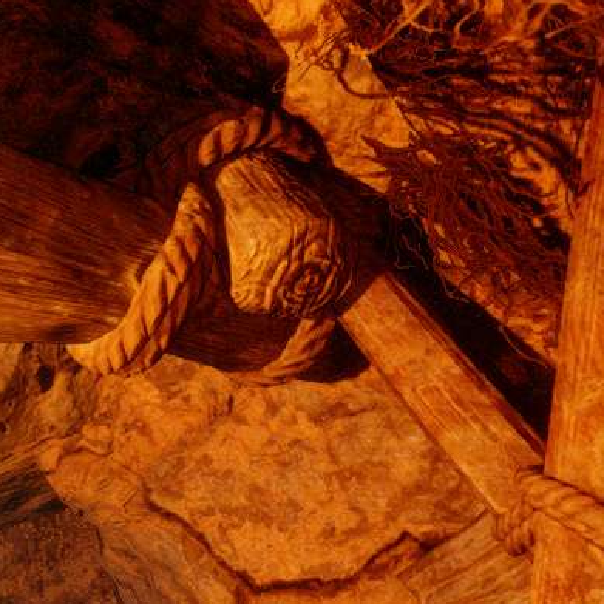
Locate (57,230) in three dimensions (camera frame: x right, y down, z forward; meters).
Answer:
(-0.43, -0.12, 0.89)

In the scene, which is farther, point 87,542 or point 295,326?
point 87,542

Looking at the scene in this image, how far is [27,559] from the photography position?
270cm

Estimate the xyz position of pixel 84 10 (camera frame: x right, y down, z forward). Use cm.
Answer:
(-50, -67, 118)

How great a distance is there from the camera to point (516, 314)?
1.32m

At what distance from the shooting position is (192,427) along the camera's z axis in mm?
2192

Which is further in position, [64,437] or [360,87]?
[64,437]

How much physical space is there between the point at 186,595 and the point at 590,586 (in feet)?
5.65

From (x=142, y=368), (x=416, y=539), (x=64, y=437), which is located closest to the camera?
(x=142, y=368)

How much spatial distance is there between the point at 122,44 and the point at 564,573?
1.46 metres

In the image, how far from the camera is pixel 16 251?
0.82 meters

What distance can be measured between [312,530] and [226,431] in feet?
1.84

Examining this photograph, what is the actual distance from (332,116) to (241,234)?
447 millimetres

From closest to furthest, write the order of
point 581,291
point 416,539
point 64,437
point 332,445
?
point 581,291
point 416,539
point 332,445
point 64,437

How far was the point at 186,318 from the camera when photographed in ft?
3.49

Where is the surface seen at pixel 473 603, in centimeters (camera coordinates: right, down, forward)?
(42, 73, 117)

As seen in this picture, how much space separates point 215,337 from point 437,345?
53 centimetres

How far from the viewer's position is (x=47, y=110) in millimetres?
1375

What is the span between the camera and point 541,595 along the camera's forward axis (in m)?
0.79

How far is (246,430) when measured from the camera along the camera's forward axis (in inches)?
80.9

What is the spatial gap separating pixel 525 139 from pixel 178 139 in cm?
81

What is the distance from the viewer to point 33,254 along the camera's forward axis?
844 millimetres

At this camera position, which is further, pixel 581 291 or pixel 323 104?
pixel 323 104
